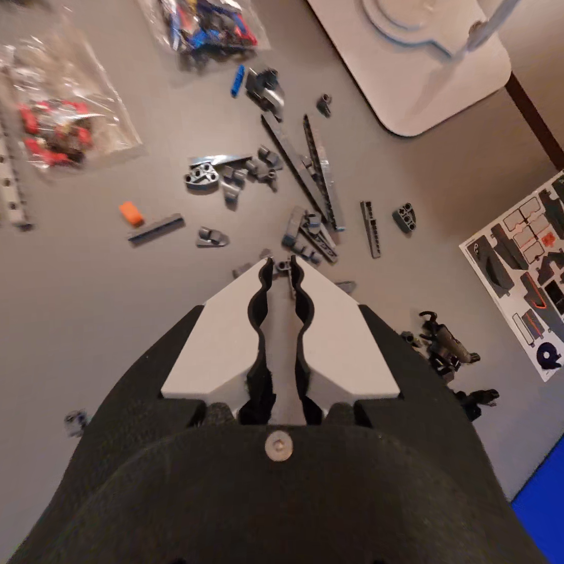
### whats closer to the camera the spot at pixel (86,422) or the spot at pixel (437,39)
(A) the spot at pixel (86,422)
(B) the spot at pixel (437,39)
(A)

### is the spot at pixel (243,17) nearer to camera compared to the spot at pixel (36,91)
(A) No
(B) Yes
(A)

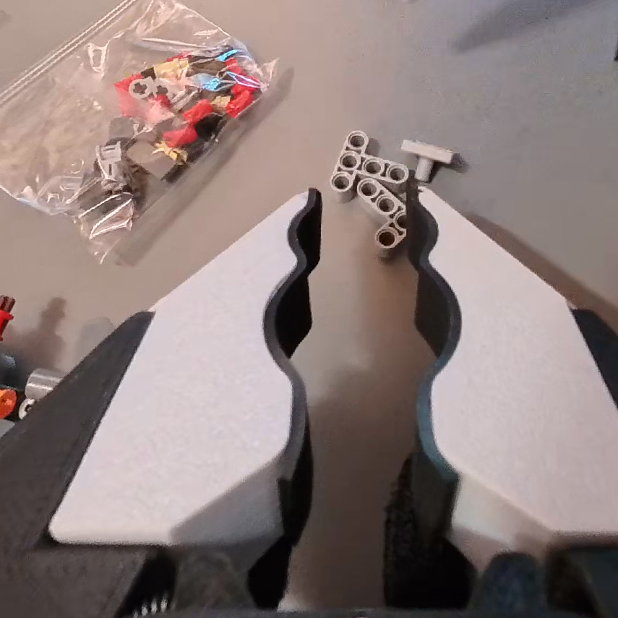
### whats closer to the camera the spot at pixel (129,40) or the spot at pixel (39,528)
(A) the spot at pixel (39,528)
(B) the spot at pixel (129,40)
(A)

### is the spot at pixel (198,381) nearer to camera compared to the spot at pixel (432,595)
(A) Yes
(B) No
(A)

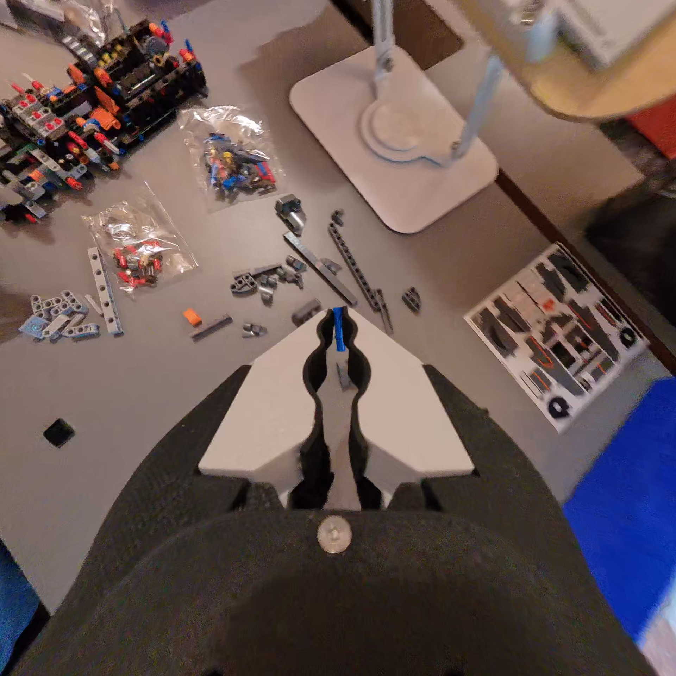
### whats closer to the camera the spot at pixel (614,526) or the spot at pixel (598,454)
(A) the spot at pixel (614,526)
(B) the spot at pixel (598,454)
(A)

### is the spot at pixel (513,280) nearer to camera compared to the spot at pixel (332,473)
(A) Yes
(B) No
(B)

